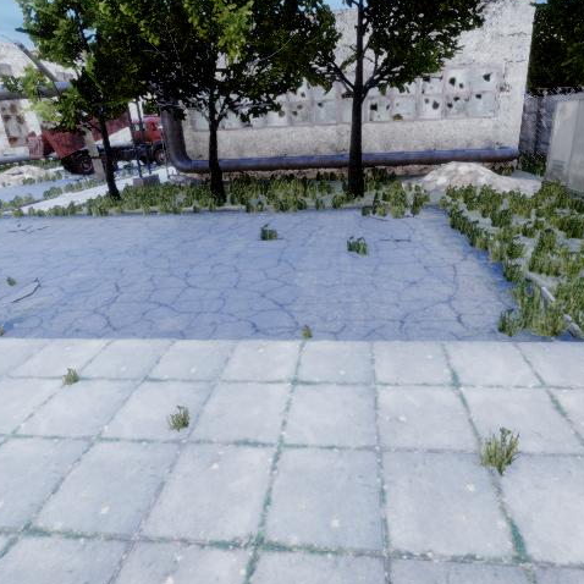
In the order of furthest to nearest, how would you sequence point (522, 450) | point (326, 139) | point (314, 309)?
point (326, 139), point (314, 309), point (522, 450)

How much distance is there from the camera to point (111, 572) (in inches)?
126

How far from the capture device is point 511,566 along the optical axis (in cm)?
292

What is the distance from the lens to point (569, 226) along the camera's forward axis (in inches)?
362

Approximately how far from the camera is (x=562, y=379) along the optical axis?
15.2 feet

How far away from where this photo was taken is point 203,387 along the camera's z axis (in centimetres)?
511

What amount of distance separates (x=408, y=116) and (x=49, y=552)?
2194cm

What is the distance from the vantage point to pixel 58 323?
23.3 ft

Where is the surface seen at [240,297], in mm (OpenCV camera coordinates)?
(-952, 68, 7491)

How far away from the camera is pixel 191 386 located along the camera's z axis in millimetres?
5158

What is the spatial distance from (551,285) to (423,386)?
409cm

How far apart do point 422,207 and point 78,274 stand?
10.2 m

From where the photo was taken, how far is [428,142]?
19.5m

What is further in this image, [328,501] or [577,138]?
[577,138]

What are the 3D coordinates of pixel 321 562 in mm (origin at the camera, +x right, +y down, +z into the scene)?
(238, 1994, 3096)

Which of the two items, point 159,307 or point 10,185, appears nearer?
point 159,307

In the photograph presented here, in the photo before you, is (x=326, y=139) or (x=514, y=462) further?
(x=326, y=139)

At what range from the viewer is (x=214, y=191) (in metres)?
15.4

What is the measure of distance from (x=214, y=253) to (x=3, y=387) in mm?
5377

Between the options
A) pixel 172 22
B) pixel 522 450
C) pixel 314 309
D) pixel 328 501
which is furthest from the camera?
pixel 172 22

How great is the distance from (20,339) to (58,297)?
1628mm

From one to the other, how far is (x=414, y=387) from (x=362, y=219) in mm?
8289

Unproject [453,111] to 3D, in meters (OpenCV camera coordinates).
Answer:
(13.47, -14.99, 30.38)
